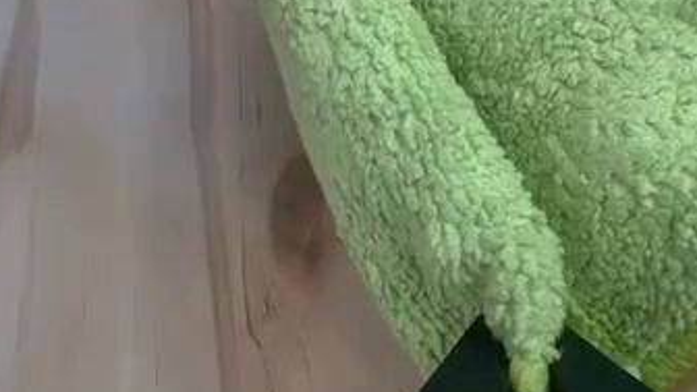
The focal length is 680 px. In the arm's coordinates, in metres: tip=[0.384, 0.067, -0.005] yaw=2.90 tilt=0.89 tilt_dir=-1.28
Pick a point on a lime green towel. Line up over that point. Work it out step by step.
Lime green towel: pixel (656, 65)
Where the gripper would land: (523, 349)
Gap right in the picture ≈ 0.027 m
Gap up in the picture ≈ 0.046 m
Picture right, in the arm's axes = (cos(yaw), sin(yaw)) = (cos(2.90), sin(2.90)) = (-0.971, 0.239)
Picture up, in the arm's axes = (-sin(yaw), cos(yaw)) = (-0.239, -0.971)
Move = gap right * picture right + gap up * picture up = 0.027 * (-0.971, 0.239) + 0.046 * (-0.239, -0.971) = (-0.037, -0.038) m
New position = tip + move = (0.384, 0.067) + (-0.037, -0.038) = (0.347, 0.029) m
Length of the move = sqrt((-0.037)^2 + (-0.038)^2) = 0.053 m
Lined up before the move (within 0.02 m)? 0.053 >= 0.02, so no
